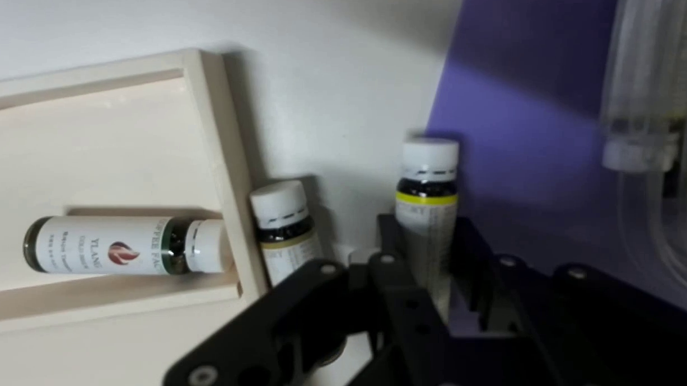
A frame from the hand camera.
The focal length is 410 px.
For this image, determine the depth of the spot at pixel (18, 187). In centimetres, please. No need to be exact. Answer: Around 18 cm.
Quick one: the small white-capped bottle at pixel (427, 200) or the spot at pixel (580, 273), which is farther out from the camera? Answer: The small white-capped bottle at pixel (427, 200), I'd say.
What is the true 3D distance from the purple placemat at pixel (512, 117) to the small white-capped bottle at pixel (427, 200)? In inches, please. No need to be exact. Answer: About 2 in apart.
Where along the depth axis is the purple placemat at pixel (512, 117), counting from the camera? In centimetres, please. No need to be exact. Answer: Looks like 17 cm.
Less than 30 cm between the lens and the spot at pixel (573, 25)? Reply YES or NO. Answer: YES
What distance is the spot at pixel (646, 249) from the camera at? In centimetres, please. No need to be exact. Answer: 17 cm or so.
